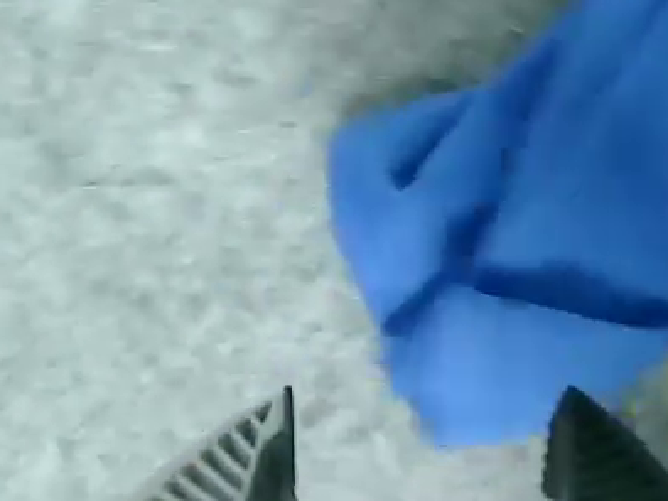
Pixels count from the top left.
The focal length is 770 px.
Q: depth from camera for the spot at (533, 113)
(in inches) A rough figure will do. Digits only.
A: 8
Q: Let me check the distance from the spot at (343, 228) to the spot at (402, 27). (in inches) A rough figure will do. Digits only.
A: 2
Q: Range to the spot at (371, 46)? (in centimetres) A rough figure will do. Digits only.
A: 21
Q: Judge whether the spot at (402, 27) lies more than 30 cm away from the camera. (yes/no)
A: No
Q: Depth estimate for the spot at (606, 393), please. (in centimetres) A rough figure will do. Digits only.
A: 22
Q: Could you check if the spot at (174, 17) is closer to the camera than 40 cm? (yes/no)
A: Yes
